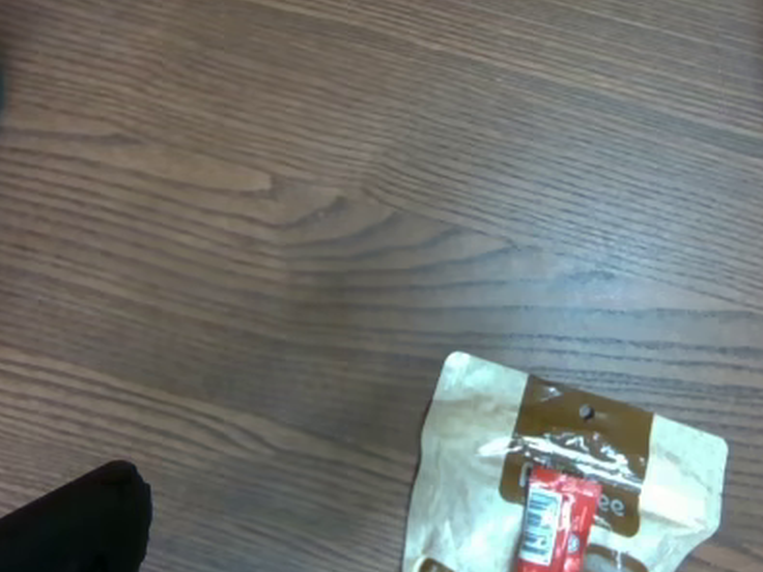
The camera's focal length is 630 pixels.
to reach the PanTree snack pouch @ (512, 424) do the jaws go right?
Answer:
Yes.
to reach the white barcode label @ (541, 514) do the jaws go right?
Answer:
Yes.
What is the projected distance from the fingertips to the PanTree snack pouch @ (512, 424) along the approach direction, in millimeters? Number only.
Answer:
187
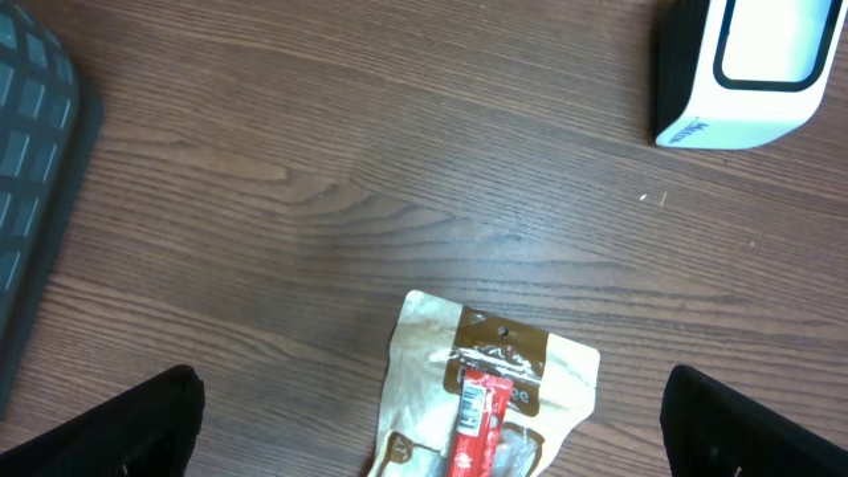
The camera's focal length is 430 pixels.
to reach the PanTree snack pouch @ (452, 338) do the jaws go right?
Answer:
Yes.
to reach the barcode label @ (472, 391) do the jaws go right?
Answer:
Yes.
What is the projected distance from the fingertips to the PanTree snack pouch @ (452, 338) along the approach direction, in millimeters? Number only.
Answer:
190
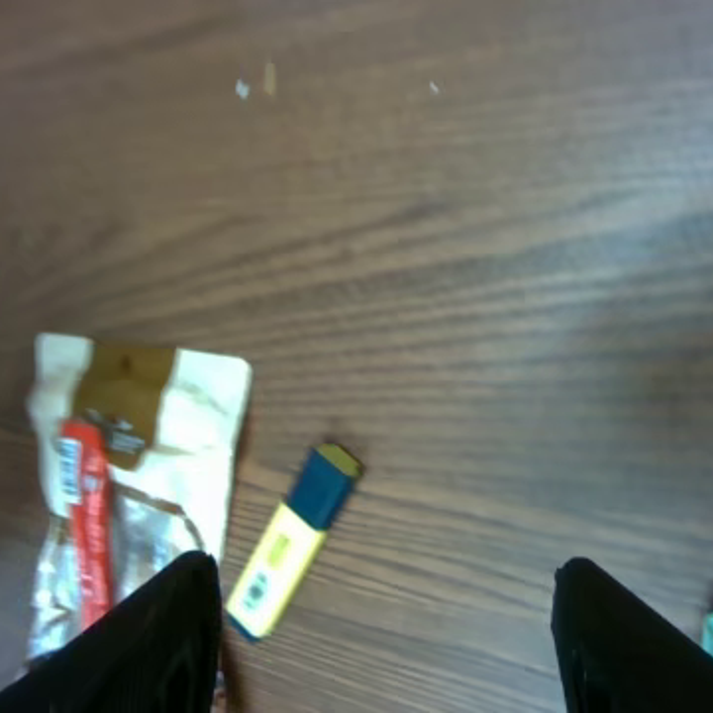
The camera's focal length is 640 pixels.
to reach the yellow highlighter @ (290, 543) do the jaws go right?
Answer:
No.
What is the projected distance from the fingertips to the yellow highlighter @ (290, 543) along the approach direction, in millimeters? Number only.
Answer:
162
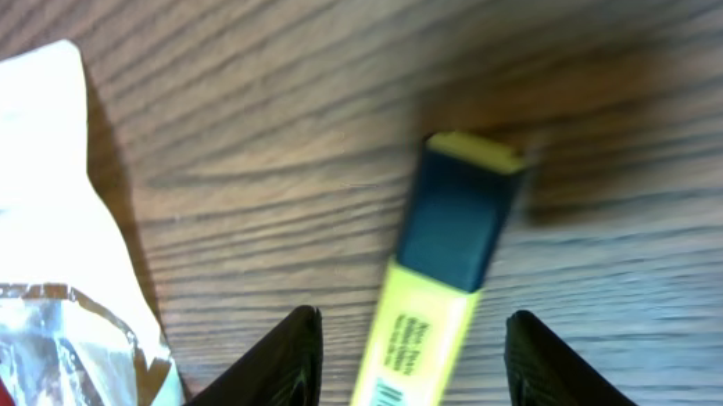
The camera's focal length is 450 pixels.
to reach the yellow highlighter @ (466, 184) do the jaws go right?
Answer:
Yes.
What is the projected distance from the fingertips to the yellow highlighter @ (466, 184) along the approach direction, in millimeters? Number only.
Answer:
16
